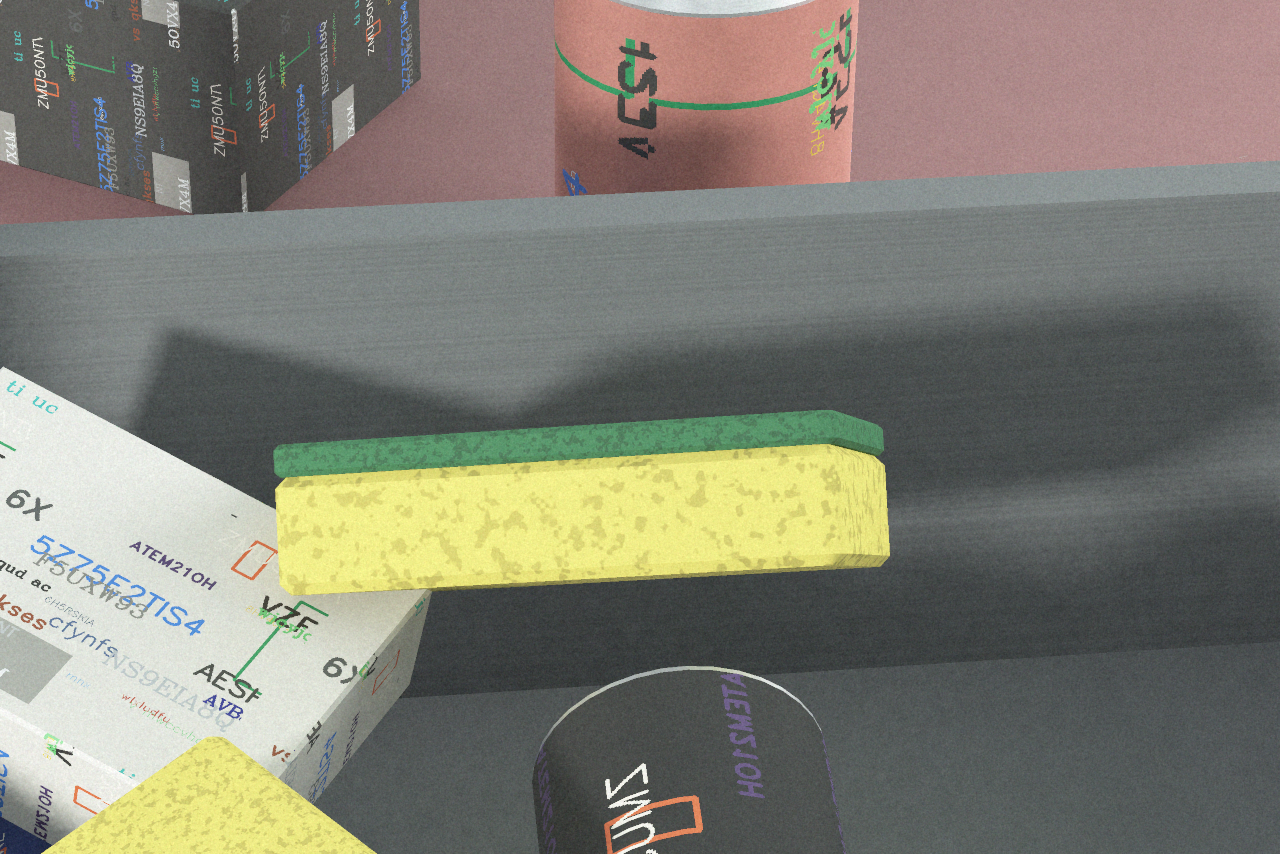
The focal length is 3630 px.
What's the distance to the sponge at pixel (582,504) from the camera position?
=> Roughly 64.8 centimetres from the viewpoint.
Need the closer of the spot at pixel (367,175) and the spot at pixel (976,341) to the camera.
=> The spot at pixel (976,341), I think.
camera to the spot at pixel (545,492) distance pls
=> Roughly 64.9 centimetres from the viewpoint.
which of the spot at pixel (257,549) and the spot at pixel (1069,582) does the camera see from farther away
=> The spot at pixel (1069,582) is the farther one.
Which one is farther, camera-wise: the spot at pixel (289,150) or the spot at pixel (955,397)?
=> The spot at pixel (289,150) sits farther back.
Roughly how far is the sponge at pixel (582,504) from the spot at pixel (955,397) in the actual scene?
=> Roughly 14.4 centimetres.
